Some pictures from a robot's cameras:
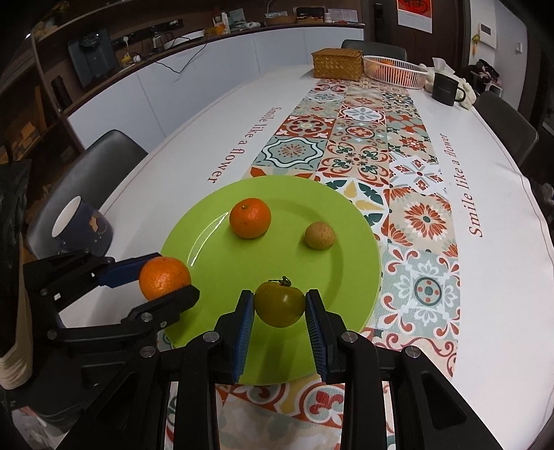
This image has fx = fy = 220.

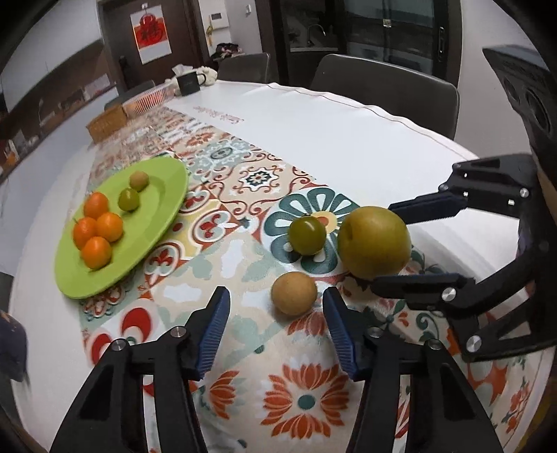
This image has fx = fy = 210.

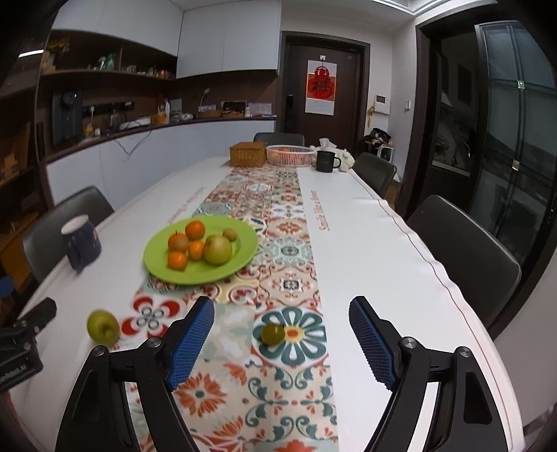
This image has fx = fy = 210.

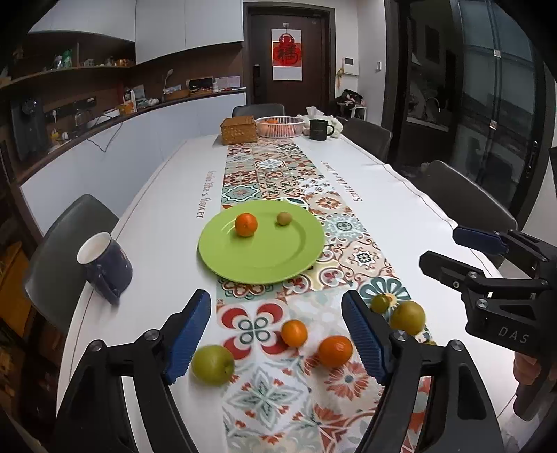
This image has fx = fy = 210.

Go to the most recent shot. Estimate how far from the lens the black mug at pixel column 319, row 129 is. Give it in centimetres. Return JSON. {"result_cm": 89.2}
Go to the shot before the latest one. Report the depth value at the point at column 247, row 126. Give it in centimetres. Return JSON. {"result_cm": 182.1}
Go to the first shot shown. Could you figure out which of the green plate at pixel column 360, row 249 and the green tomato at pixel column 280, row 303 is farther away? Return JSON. {"result": "green plate"}
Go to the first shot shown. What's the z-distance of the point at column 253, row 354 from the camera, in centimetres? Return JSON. {"result_cm": 14.7}
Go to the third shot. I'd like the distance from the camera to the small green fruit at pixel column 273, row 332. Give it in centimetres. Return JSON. {"result_cm": 22.8}
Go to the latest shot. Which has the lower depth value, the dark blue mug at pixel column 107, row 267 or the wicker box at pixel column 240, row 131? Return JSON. {"result": "dark blue mug"}
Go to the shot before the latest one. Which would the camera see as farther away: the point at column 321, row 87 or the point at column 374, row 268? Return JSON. {"result": "point at column 321, row 87"}
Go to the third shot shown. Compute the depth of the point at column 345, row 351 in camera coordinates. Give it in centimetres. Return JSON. {"result_cm": 22.9}
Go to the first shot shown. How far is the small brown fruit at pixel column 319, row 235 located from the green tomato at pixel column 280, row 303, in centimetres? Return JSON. {"result_cm": 9.8}
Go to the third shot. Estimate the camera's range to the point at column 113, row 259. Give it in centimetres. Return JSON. {"result_cm": 34.3}
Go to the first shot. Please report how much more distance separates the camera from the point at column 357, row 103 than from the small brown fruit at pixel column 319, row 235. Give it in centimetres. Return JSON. {"result_cm": 24.0}
